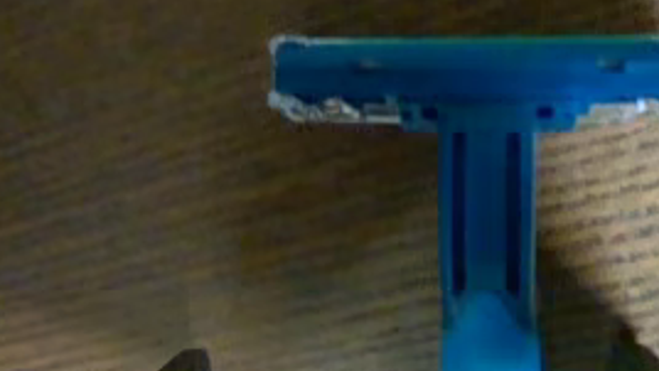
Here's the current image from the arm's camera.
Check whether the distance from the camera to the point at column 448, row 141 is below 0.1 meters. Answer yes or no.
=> Yes
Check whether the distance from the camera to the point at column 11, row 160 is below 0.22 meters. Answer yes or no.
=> Yes
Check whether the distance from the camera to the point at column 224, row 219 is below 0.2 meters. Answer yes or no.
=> Yes
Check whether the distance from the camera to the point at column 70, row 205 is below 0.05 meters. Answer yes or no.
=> No
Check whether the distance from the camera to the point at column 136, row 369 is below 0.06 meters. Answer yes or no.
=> No
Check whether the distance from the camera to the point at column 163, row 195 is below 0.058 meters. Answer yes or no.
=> No
